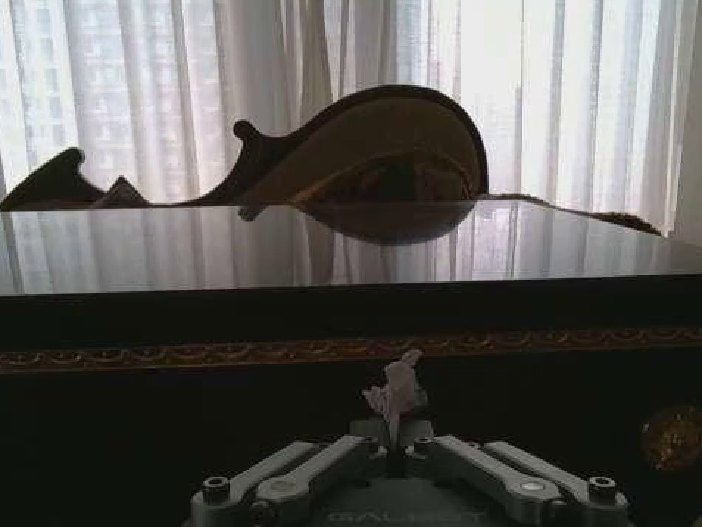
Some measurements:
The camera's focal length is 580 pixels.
Which is the more faraway one, the point at (94, 517) or the point at (692, 19)?

The point at (692, 19).

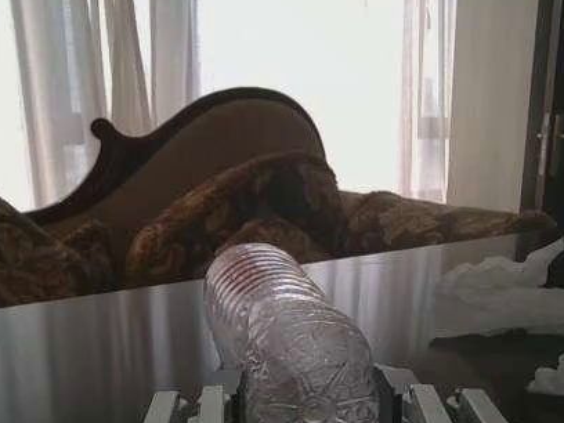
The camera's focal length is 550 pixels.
Which is the more faraway one, the point at (394, 134) or the point at (32, 196)?

The point at (394, 134).

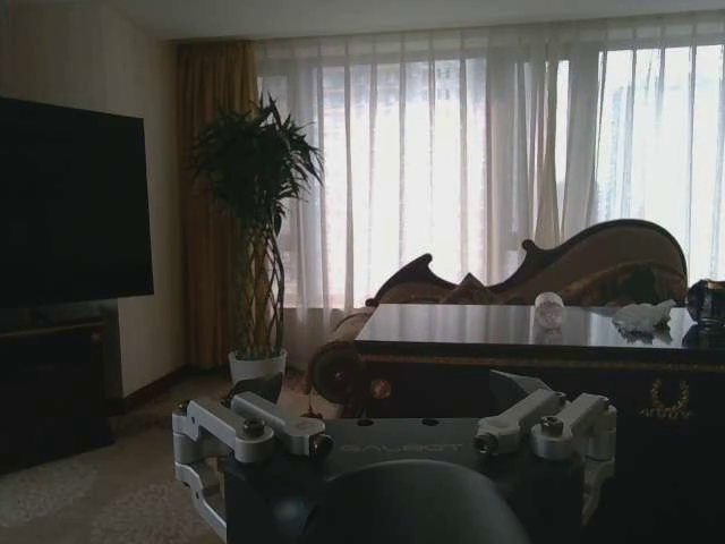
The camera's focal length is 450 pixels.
Which is the more faraway one, the wad at (549, 309) or the point at (230, 87)?

The point at (230, 87).

